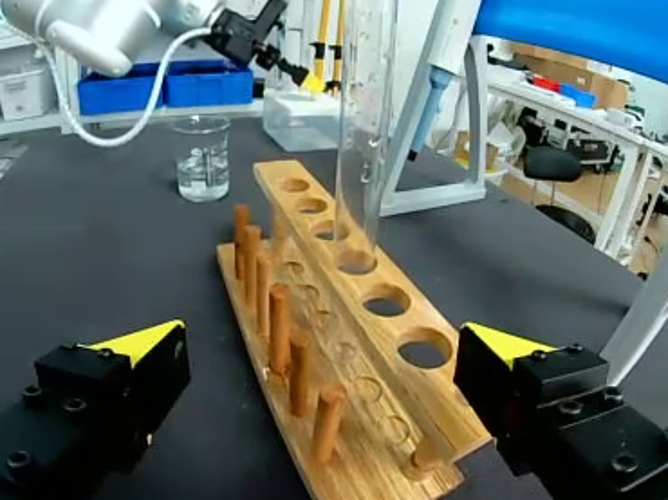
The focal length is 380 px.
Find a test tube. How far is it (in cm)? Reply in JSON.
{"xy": [372, 20], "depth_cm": 13.4}
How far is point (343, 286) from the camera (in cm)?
16.6
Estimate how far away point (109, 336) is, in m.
0.218
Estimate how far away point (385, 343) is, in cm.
13.5
